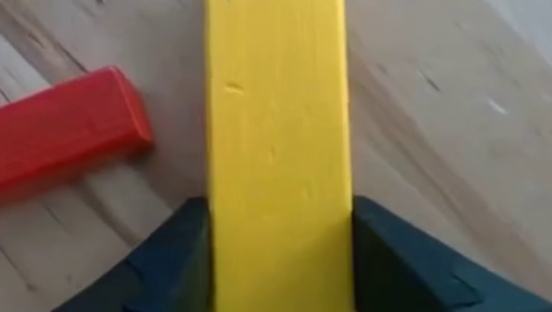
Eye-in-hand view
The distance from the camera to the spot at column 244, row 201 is 9.4cm.
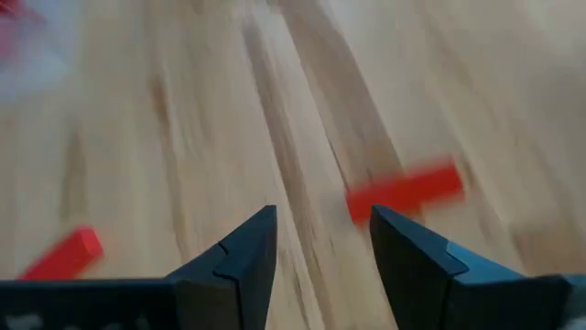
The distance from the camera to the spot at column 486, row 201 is 20.1cm.
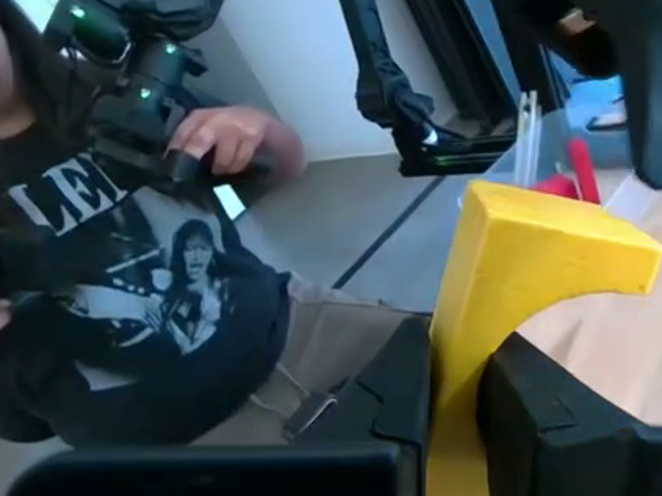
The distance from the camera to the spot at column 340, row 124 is 355.5cm.
